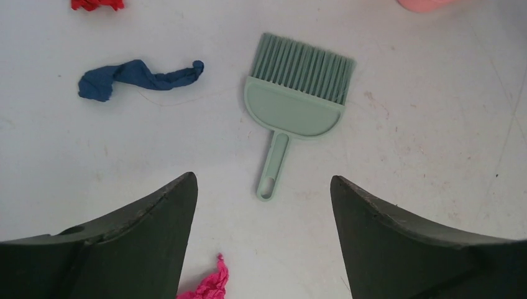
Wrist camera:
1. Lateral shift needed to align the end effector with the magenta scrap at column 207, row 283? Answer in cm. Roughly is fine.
6 cm to the left or so.
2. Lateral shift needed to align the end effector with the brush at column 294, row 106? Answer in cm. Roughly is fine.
4 cm to the right or so.
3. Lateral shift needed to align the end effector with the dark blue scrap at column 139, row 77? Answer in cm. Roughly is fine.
14 cm to the left or so.
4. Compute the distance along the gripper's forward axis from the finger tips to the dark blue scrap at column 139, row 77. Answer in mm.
Roughly 175 mm.
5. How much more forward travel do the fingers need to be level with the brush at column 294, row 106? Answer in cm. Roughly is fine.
Approx. 16 cm.
